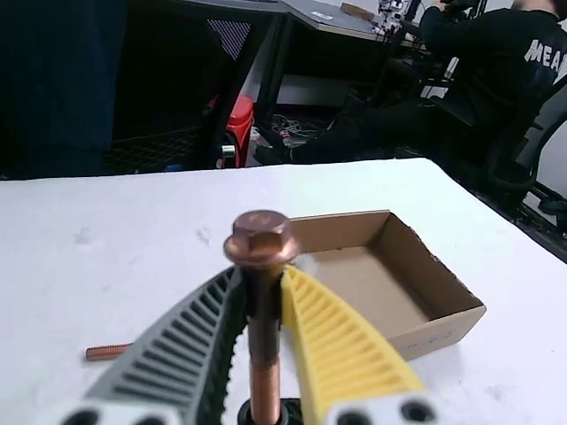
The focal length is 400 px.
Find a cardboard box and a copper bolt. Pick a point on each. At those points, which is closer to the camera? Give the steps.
Cardboard box: at (373, 260), depth ≈ 44.8 cm
Copper bolt: at (104, 351), depth ≈ 28.3 cm
Comparison: 28.3 < 44.8
Answer: copper bolt
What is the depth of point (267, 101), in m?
1.93
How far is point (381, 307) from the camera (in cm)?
39.0
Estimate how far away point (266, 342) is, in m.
0.12
